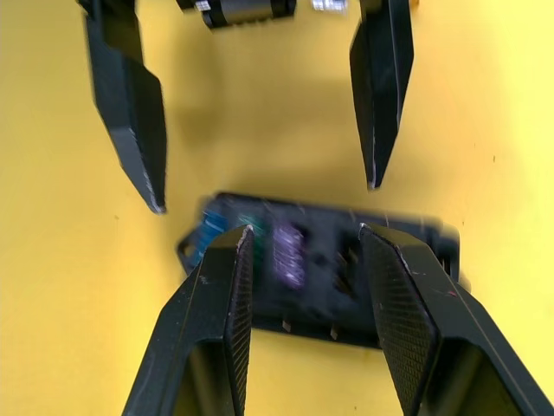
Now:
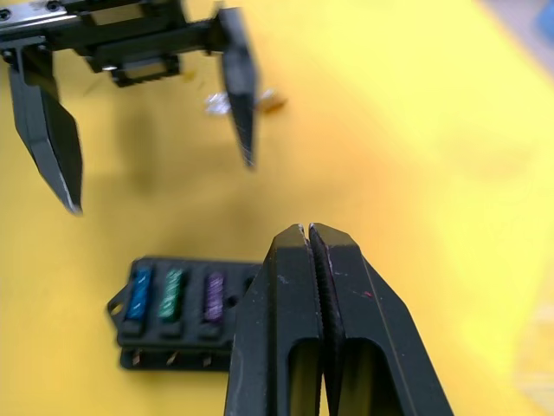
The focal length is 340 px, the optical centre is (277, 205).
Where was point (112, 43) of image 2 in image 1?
out of view
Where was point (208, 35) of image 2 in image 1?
out of view
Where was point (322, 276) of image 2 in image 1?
on the gripper
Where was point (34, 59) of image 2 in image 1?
moved
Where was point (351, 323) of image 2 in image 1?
on the gripper
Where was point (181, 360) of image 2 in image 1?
[260, 319]
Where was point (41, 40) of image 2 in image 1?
out of view
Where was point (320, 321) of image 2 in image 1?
on the gripper
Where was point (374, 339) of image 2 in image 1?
on the gripper
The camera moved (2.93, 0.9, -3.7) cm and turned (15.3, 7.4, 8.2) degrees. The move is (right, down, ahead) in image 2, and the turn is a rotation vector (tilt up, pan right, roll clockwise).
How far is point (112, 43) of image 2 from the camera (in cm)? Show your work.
Match in image 1: out of view, so can't triangulate
Estimated depth ≈ 16.1 cm
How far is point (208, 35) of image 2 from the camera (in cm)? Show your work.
Match in image 1: out of view, so can't triangulate
Estimated depth ≈ 17.1 cm
